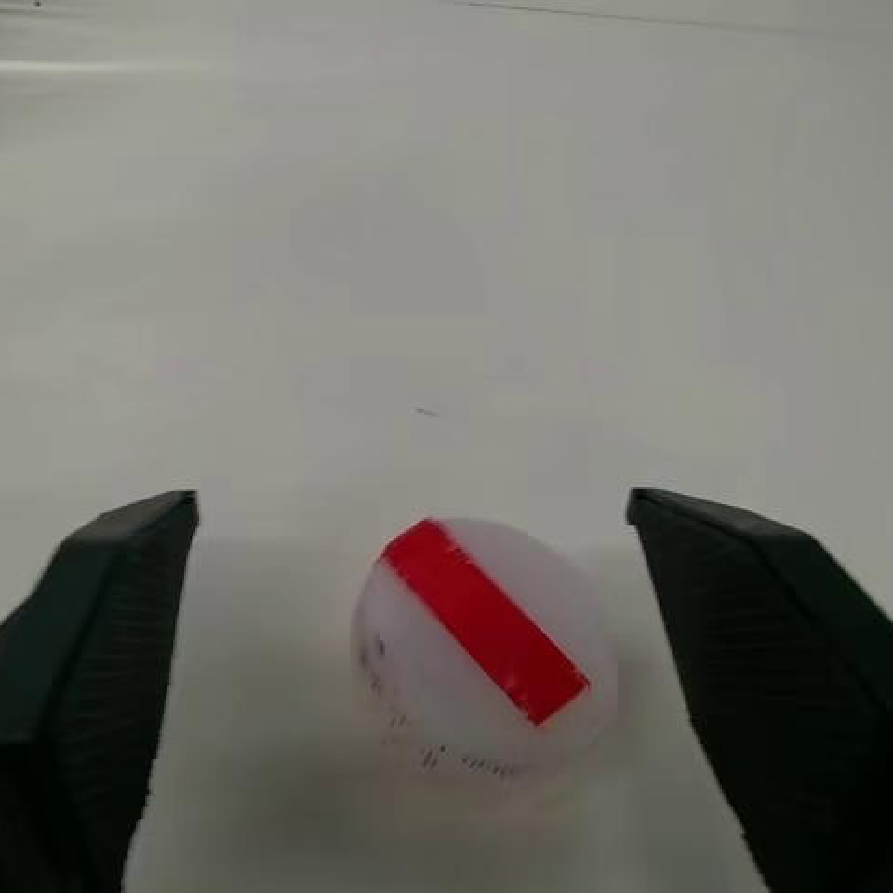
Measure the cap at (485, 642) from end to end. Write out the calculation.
Real span ≈ 3.3 cm
Edge pixels: (485, 521), (485, 776)
Span in the image = 776 - 521 = 255 px
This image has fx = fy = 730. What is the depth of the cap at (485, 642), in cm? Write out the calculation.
Depth = focal length × real span / span in the image = 730 × 3.3 / 255 = 9.4 cm
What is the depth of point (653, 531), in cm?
9.0
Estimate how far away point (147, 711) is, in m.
0.078
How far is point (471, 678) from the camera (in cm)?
8.9
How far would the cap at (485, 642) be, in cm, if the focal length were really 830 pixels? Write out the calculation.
Depth = focal length × real span / span in the image = 830 × 3.3 / 255 = 10.7 cm
